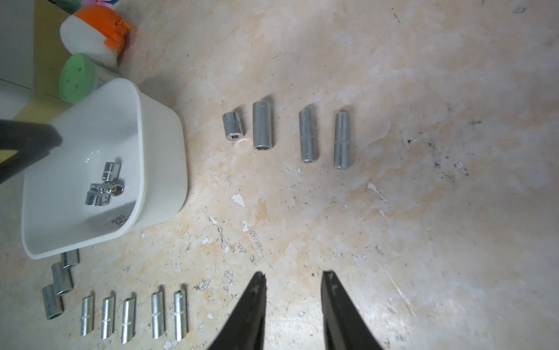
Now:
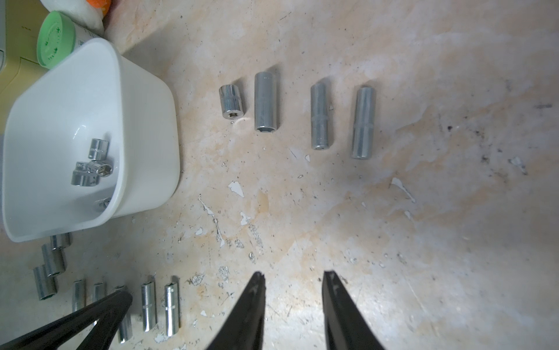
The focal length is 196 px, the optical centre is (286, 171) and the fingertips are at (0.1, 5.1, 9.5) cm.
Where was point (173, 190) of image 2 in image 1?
[181, 204]
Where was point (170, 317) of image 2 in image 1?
[178, 322]
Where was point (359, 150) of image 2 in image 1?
[339, 162]
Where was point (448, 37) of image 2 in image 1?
[403, 72]
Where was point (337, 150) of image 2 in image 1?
[323, 162]
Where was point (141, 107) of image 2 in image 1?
[156, 133]
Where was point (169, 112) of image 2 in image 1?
[178, 136]
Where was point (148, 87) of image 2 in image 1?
[161, 115]
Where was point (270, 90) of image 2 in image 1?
[266, 116]
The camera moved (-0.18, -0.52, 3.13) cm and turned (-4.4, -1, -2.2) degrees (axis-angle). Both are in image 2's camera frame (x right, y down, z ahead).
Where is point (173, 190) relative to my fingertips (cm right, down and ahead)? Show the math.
Match in image 1: (181, 204)
Lens distortion: small, but non-square pixels can throw off triangulation
Depth ≈ 21.4 cm
Right of the camera ≈ -12.4 cm
Down from the camera ≈ 1.9 cm
From the fingertips = (right, down, depth) - fingertips = (-12.4, 1.9, 21.4) - (0.1, 5.1, 9.5) = (-12.5, -3.2, 11.9) cm
Between the fingers? no
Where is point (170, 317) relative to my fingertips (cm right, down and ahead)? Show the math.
Match in image 1: (178, 322)
Lens distortion: small
Corrected for the turn = (178, 322) rotated by (4.4, 1, 2.2) degrees = (183, 294)
Shift in y = 294 - 317 = -23 px
Pixels from centre = 294 - 171 = 123 px
Depth = (focal length * move down - pixels from centre * move ahead) / shift = (196 * (-0.52) - 123 * 3.13) / (-23) = (-101.92 - 384.99) / (-23) = -486.91 / (-23) = 21.2 cm
Right of the camera ≈ -12.7 cm
Down from the camera ≈ 14.8 cm
From the fingertips = (right, down, depth) - fingertips = (-12.7, 14.8, 21.2) - (0.1, 5.1, 9.5) = (-12.8, 9.7, 11.7) cm
Between the fingers? no
